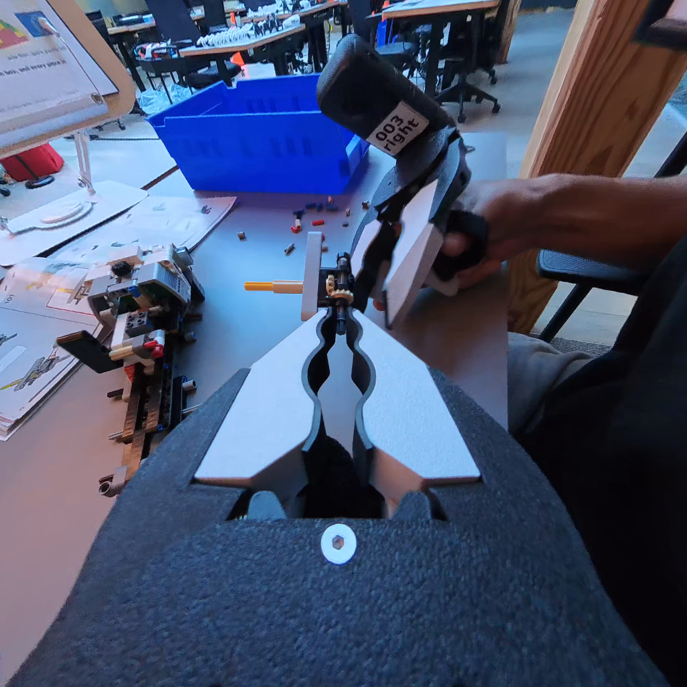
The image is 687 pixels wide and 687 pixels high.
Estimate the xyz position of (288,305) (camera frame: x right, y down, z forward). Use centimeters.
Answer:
(-5.6, -3.9, 29.2)

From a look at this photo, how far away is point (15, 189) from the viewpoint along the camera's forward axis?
2735mm

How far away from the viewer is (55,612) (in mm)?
158

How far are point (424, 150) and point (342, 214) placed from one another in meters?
0.19

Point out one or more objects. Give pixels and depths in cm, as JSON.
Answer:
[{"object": "small assembly", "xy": [334, 286], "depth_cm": 14.8}, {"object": "grey table", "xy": [241, 334], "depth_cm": 27.3}, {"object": "half-built truck model", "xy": [141, 316], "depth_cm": 22.7}, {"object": "blue bin", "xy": [260, 137], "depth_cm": 38.5}]

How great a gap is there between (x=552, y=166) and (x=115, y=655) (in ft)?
2.90

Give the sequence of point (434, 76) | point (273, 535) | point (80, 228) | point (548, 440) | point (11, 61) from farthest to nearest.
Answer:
point (434, 76)
point (80, 228)
point (11, 61)
point (548, 440)
point (273, 535)

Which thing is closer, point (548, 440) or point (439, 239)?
point (439, 239)

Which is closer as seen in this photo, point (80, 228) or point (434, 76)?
point (80, 228)

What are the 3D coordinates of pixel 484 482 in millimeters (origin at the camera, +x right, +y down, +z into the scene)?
(31, 31, 64)

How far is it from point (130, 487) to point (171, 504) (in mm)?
11

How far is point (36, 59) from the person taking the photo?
34.8 centimetres

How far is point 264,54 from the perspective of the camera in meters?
2.76

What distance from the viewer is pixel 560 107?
56.7 cm

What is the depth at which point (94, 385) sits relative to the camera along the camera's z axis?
0.826 ft

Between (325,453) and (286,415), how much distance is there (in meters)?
0.12

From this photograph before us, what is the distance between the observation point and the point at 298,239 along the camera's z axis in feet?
1.19

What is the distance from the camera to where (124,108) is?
411 mm
